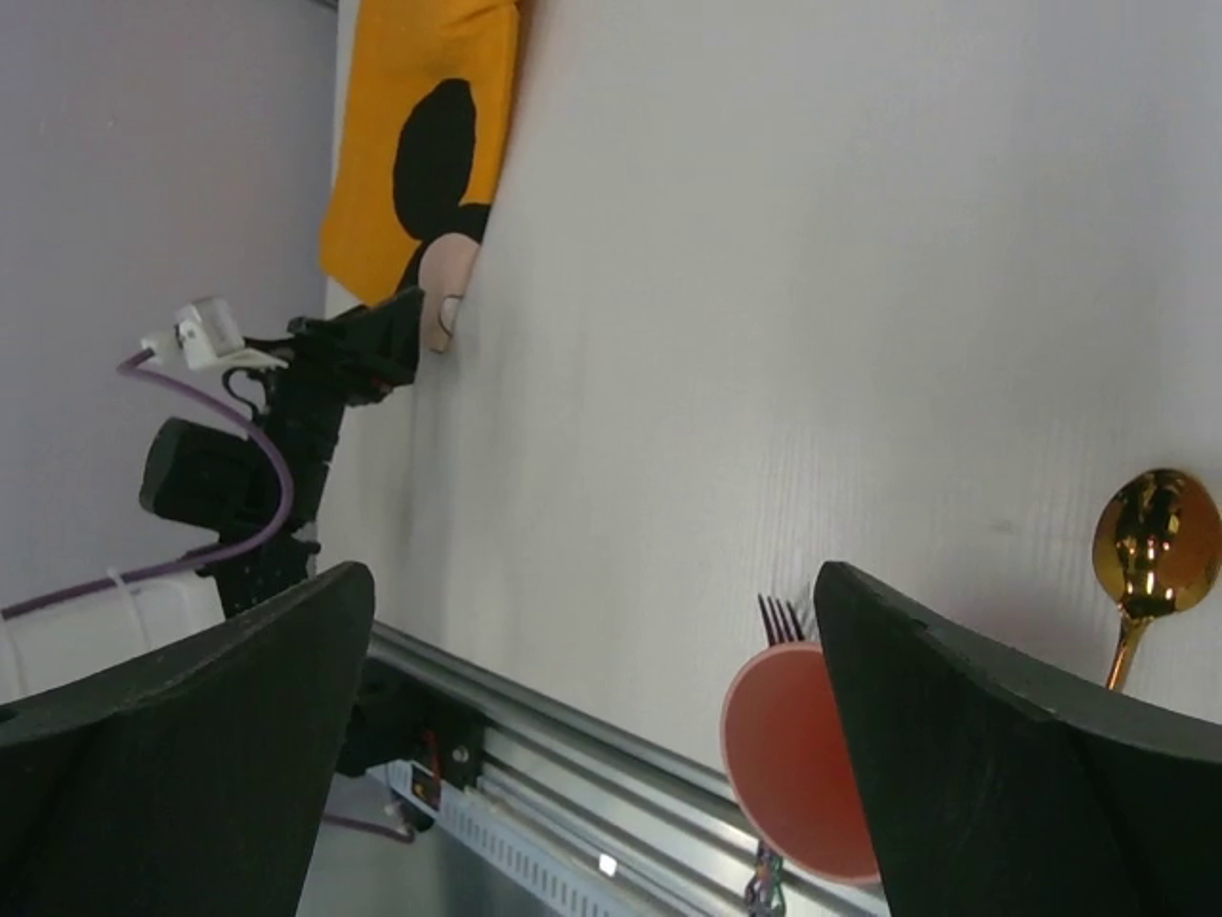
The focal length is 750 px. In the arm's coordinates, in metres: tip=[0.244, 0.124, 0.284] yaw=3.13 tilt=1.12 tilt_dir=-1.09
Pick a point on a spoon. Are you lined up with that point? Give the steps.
Spoon: at (1156, 553)
Going straight down, the gripper lands at: (1004, 530)
Error right in the image ~ 0.062 m
Error up in the image ~ -0.005 m
Image right, in the arm's axes = (cos(yaw), sin(yaw)) = (cos(3.13), sin(3.13)) = (-1.000, 0.012)
Image up, in the arm's axes = (-sin(yaw), cos(yaw)) = (-0.012, -1.000)
Move = error right * image right + error up * image up = 0.062 * (-1.000, 0.012) + (-0.005) * (-0.012, -1.000) = (-0.062, 0.006) m
New position = tip + move = (0.244, 0.124) + (-0.062, 0.006) = (0.182, 0.130) m
Distance to move = sqrt((-0.062)**2 + 0.006**2) = 0.062 m
Lined up (within 0.02 m)? 0.062 >= 0.02, so no
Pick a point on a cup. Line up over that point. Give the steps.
Cup: at (783, 736)
Going straight down, the gripper lands at: (1004, 530)
Error right in the image ~ -0.060 m
Error up in the image ~ -0.086 m
Image right, in the arm's axes = (cos(yaw), sin(yaw)) = (cos(3.13), sin(3.13)) = (-1.000, 0.012)
Image up, in the arm's axes = (-sin(yaw), cos(yaw)) = (-0.012, -1.000)
Move = error right * image right + error up * image up = -0.060 * (-1.000, 0.012) + (-0.086) * (-0.012, -1.000) = (0.061, 0.085) m
New position = tip + move = (0.244, 0.124) + (0.061, 0.085) = (0.305, 0.209) m
Distance to move = sqrt(0.061**2 + 0.085**2) = 0.105 m
Already lined up (within 0.02 m)? 0.105 >= 0.02, so no
